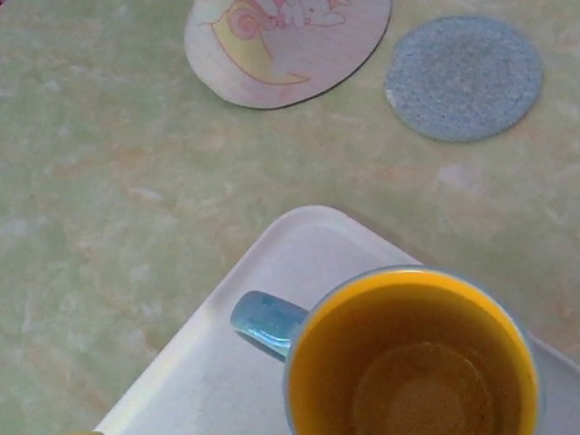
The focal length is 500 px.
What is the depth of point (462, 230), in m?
0.305
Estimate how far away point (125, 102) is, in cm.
40.0
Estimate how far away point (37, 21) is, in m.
0.462
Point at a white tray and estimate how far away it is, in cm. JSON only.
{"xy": [196, 433], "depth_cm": 28.4}
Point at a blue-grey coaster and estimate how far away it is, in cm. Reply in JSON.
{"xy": [463, 79], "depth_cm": 34.1}
